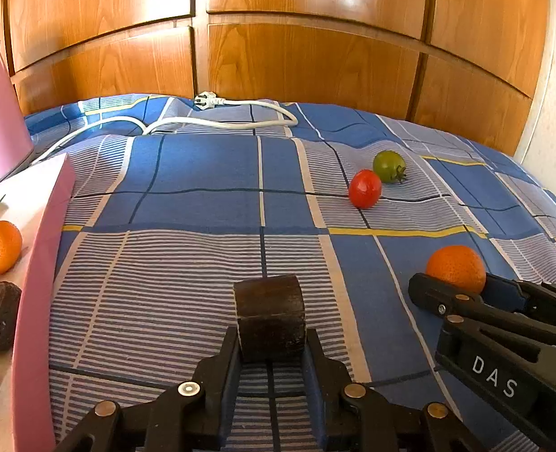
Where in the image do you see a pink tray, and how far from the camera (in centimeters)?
[41, 267], 11.0 centimeters

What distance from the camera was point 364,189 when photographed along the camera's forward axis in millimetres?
201

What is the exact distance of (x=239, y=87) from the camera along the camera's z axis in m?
0.41

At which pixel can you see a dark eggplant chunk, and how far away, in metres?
(270, 315), 0.097 metres

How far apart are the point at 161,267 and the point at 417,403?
0.15m

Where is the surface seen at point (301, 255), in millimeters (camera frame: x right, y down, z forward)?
(14, 18, 164)

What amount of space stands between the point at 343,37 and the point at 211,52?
8.21 inches

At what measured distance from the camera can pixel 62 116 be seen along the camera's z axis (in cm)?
34.3

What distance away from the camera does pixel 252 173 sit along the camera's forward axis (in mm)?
230

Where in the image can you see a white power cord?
(227,125)

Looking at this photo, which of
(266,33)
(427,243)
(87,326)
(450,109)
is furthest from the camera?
(450,109)

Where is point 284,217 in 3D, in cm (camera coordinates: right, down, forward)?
(0.4, -0.6, 19.2)

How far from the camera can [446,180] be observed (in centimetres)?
27.6

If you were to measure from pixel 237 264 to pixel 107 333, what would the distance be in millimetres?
81

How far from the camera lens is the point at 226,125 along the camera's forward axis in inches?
10.64

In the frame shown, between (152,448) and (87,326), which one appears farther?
(87,326)

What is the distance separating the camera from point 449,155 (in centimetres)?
34.2

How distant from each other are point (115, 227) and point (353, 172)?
0.682 ft

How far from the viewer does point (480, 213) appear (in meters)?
0.23

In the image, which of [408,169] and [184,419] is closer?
[184,419]
